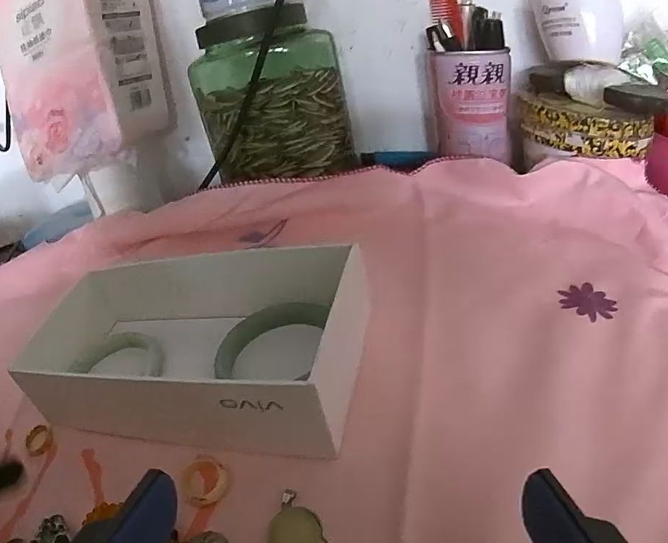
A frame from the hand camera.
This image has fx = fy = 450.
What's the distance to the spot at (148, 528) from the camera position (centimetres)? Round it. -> 9 cm.
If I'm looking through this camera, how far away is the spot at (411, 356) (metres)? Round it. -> 0.21 m.
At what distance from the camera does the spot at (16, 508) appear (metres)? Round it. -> 0.17 m.
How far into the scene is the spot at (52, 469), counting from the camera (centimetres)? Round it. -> 19 cm.
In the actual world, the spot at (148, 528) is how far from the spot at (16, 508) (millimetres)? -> 172 mm.
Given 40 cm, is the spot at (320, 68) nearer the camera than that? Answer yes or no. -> Yes.
